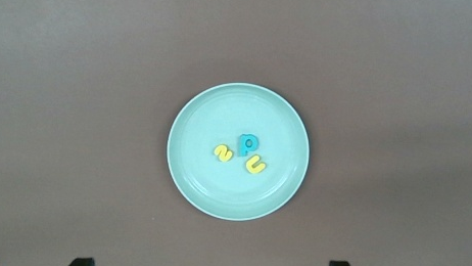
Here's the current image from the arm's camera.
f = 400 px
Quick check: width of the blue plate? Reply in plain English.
For the blue plate, the width is 198 mm.
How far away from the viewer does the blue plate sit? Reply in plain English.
Relative to the camera, the blue plate sits at a depth of 563 mm.
